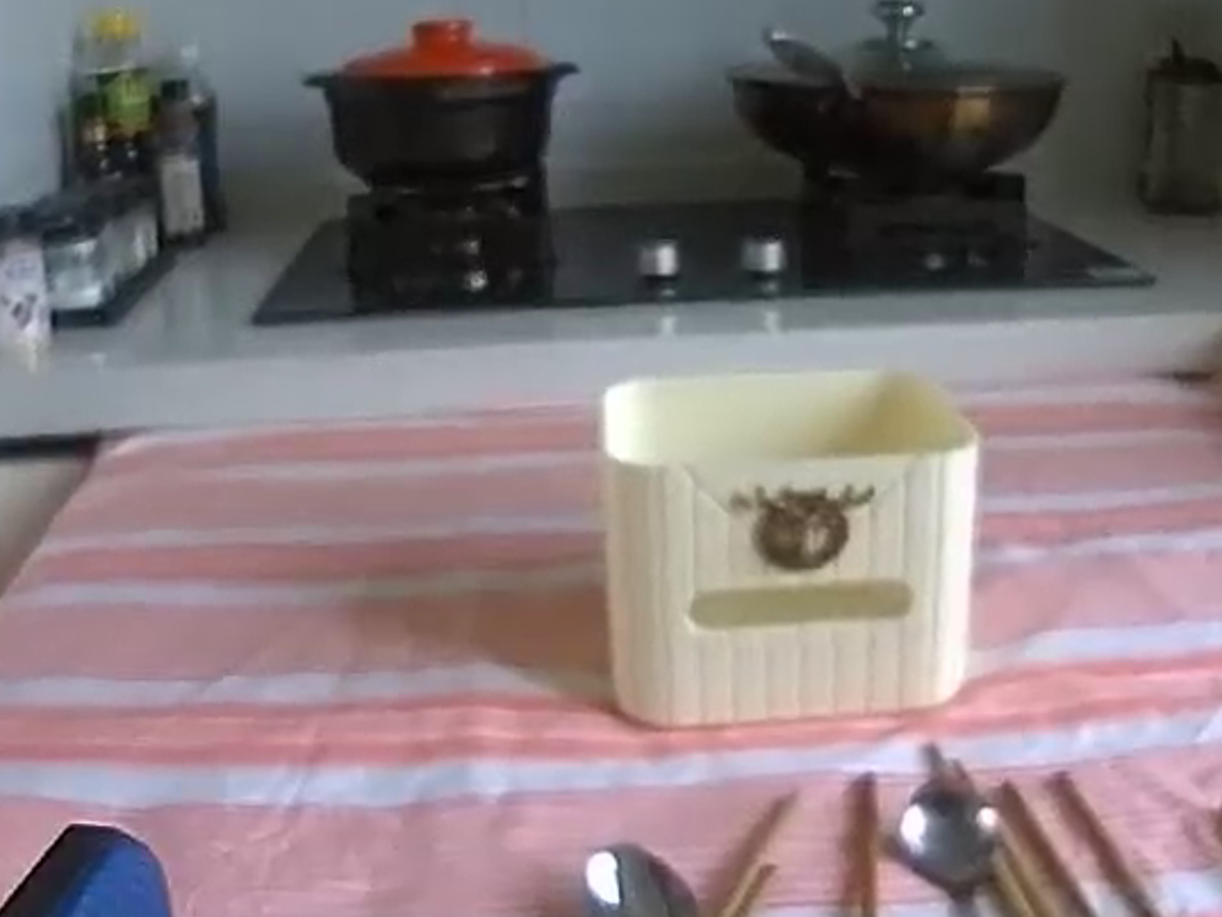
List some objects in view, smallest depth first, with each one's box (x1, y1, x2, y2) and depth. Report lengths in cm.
1. cream plastic basket: [601, 373, 979, 726], 59.3 cm
2. black pot: [728, 0, 1065, 191], 118.6 cm
3. black pot: [307, 25, 576, 189], 119.7 cm
4. black gas stove: [255, 175, 1149, 325], 120.5 cm

